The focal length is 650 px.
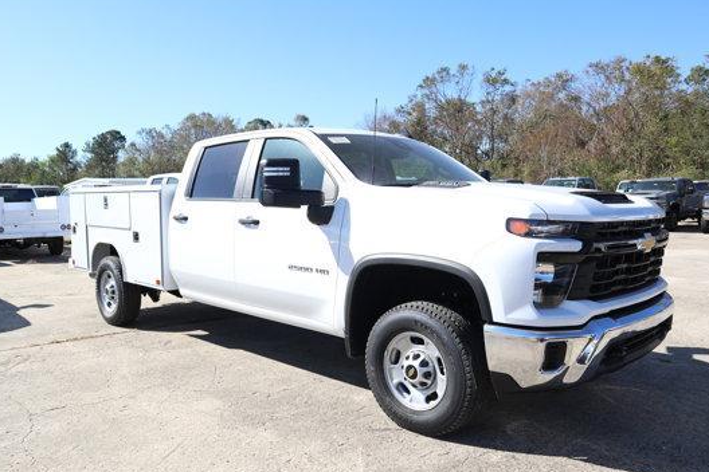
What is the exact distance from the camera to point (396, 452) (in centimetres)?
380

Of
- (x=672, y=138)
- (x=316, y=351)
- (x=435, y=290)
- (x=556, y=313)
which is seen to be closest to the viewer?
(x=556, y=313)

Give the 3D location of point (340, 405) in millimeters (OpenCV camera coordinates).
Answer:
(-101, 1207, 4594)

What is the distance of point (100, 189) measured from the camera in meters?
7.07

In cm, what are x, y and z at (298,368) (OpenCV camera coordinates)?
(-48, 113, 552)

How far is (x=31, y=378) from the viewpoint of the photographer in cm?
521

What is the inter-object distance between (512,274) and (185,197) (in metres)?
3.38

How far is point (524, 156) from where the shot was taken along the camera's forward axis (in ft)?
162

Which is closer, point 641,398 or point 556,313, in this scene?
point 556,313

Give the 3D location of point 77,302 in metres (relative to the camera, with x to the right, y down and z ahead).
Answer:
(-3.84, 0.92, 8.85)

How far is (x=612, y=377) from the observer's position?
5266mm

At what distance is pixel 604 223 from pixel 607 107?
148ft

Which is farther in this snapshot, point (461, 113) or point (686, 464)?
point (461, 113)

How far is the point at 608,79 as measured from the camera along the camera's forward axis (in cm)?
4460

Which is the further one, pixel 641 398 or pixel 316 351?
pixel 316 351

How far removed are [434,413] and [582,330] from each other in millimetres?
997

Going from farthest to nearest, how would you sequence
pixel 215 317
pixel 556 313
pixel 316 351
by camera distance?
1. pixel 215 317
2. pixel 316 351
3. pixel 556 313

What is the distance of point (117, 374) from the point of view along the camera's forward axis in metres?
5.32

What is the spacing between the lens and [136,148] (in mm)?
64825

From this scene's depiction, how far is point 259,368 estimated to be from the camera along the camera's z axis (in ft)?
18.1

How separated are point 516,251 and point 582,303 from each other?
0.51m

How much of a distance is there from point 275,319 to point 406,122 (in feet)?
147

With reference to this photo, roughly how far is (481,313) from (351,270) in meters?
0.97
